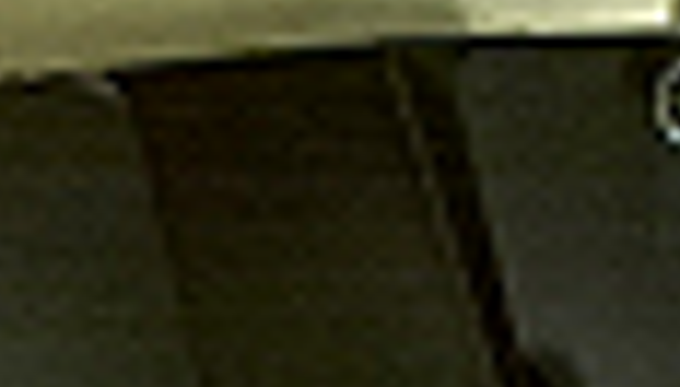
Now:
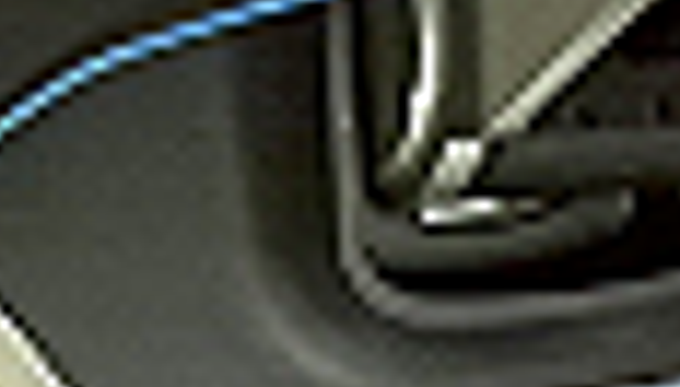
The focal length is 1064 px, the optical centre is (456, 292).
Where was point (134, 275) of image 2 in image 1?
out of view
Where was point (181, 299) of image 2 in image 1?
out of view
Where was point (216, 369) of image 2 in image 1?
out of view
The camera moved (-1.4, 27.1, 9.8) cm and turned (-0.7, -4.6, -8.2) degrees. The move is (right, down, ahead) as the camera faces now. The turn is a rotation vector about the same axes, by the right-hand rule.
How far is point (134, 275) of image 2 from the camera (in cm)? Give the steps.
In image 1: out of view, so can't triangulate
Depth ≈ 39.7 cm
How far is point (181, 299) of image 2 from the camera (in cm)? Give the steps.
In image 1: out of view, so can't triangulate
Depth ≈ 40.4 cm
